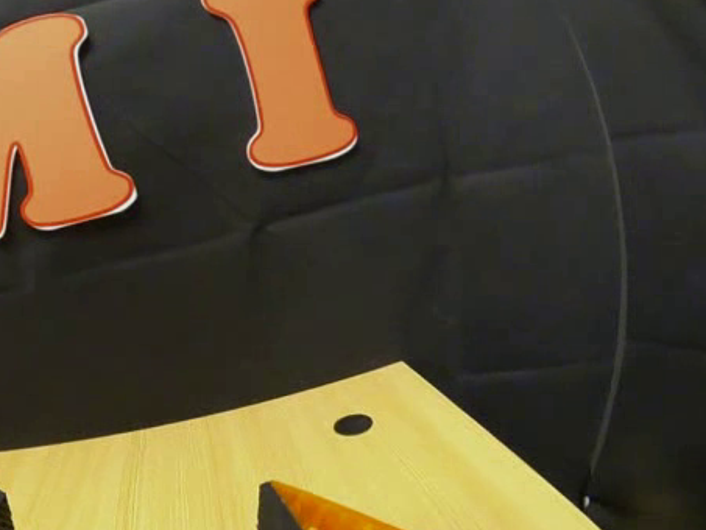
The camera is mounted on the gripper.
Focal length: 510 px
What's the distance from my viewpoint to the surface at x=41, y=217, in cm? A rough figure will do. It's about 49 cm away.
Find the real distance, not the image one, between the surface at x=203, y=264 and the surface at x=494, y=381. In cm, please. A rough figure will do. Best guess: 55 cm.
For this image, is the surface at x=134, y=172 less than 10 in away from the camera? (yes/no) No
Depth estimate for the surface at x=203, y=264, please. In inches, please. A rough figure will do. Maybe 23 in.
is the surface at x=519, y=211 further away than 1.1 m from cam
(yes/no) No
